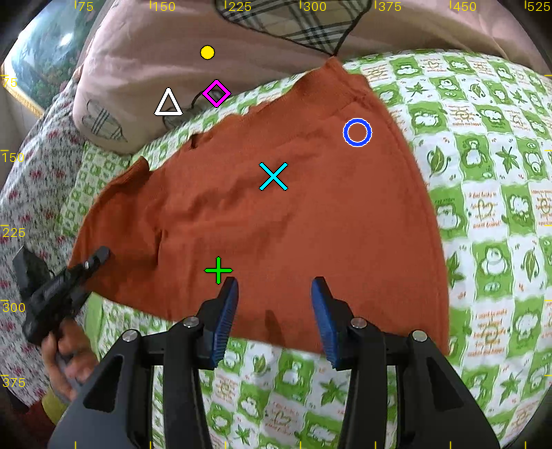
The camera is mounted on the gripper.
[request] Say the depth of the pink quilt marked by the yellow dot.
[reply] approx. 21.3 cm
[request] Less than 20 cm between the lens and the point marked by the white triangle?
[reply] no
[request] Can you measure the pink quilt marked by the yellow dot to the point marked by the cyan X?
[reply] approx. 22.1 cm
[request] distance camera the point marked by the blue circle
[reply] approx. 15.6 cm
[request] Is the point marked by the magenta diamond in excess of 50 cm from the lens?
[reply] no
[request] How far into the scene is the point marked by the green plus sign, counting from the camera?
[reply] approx. 20.6 cm
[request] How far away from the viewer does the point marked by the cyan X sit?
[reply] approx. 20.3 cm
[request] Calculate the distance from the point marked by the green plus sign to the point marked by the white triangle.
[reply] approx. 33.0 cm
